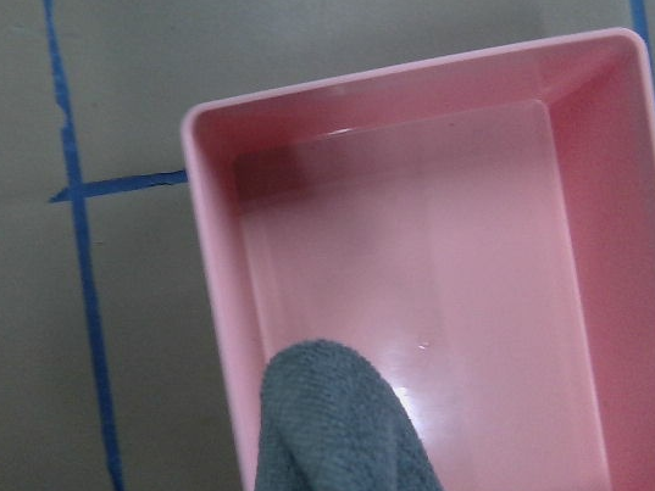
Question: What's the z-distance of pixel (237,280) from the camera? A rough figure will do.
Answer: 352 millimeters

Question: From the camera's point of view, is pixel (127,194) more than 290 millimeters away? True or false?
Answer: true

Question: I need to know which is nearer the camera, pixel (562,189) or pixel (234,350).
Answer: pixel (234,350)

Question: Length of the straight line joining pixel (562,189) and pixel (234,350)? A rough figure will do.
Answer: 250 millimeters

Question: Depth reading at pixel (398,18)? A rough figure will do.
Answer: 394 millimeters

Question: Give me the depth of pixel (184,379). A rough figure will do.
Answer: 393 millimeters

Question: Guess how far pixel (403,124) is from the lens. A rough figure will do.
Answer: 391 millimeters

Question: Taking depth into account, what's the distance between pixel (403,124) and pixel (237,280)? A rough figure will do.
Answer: 157 millimeters

